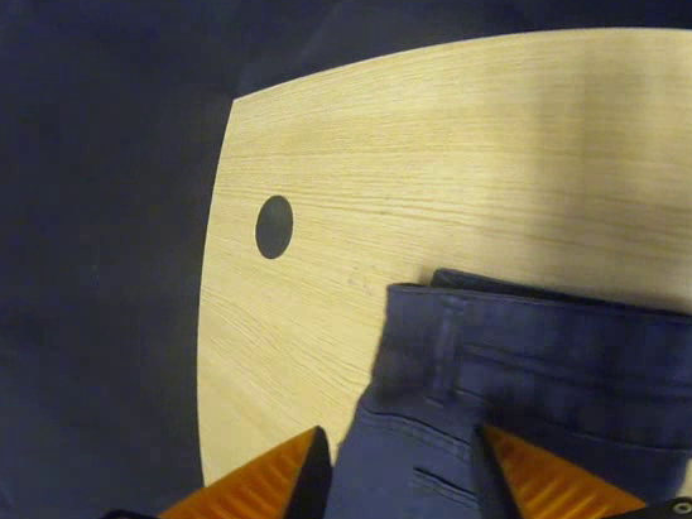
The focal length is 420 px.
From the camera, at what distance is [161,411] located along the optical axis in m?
0.43

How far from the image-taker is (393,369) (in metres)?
0.23

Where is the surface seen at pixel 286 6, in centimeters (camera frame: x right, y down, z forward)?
(-7.8, -33.0, 37.8)

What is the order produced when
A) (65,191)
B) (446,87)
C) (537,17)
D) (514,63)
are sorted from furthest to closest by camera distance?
(537,17) > (65,191) > (446,87) > (514,63)

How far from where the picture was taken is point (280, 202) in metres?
0.33

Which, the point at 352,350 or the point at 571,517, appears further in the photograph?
the point at 352,350

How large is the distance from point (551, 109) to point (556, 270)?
9.6cm

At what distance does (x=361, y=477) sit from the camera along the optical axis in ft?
0.76

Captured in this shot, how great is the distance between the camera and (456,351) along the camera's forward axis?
0.635ft

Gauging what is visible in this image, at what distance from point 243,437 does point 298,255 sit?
9.32 inches

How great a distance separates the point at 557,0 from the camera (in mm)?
451

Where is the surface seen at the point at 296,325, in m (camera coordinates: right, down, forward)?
(-0.039, 0.058, 0.311)

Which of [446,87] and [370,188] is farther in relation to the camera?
[370,188]

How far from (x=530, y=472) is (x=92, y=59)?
454 millimetres

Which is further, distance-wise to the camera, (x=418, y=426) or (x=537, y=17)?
(x=537, y=17)

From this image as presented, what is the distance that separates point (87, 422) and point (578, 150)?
52.2 cm

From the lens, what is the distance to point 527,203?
186 millimetres

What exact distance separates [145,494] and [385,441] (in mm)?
437

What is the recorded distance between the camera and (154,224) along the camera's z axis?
38.9cm

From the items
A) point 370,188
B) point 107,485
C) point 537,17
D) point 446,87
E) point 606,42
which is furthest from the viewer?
point 537,17

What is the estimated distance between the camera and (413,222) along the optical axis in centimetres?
23.6

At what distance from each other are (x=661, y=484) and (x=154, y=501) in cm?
59.3

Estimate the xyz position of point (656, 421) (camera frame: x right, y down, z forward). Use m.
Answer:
(0.128, 0.077, 0.119)
